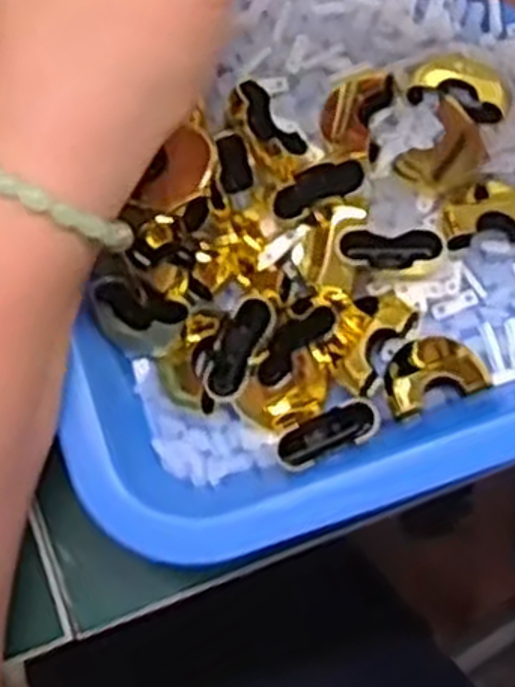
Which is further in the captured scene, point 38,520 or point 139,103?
point 38,520

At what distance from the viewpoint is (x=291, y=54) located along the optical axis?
1.089 feet

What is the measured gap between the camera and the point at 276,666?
0.612 m

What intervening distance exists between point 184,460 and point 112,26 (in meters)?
0.130

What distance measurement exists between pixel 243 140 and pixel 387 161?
0.143 feet

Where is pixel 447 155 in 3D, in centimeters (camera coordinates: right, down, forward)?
(5.7, -5.6, 32.0)

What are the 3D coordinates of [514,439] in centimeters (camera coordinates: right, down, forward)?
(7.4, 2.6, 32.0)

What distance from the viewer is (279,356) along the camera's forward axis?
31.2cm

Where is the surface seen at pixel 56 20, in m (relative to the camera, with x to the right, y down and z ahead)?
(-0.048, -0.076, 0.250)

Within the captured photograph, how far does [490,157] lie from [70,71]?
137mm

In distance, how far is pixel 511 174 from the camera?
1.066ft

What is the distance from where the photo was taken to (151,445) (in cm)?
32.3

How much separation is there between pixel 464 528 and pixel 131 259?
19.81 inches

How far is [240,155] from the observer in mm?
316

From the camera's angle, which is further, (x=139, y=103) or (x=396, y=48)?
(x=396, y=48)

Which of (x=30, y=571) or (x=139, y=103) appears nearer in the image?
(x=139, y=103)

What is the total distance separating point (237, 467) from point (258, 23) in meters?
0.136

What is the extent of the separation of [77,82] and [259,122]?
0.081 m

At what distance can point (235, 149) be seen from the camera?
31.5 cm

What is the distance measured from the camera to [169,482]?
0.320 meters

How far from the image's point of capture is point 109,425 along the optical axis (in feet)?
1.013
